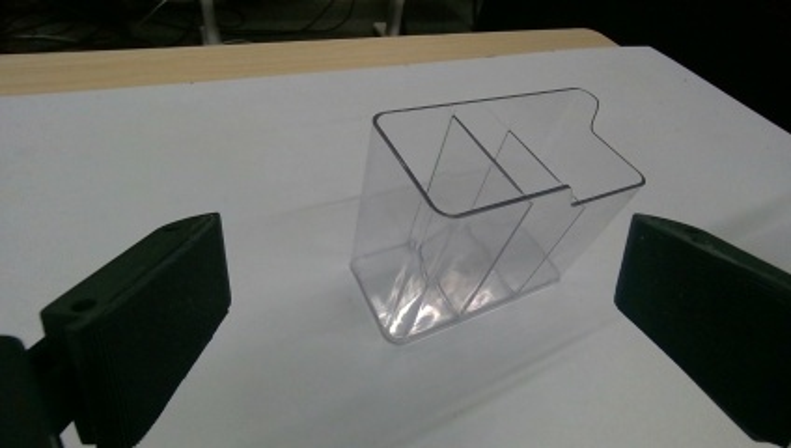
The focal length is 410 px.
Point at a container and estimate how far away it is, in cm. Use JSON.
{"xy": [499, 183], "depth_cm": 17.1}
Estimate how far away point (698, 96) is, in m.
0.484
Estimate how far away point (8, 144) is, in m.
0.252
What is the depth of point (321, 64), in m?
0.417
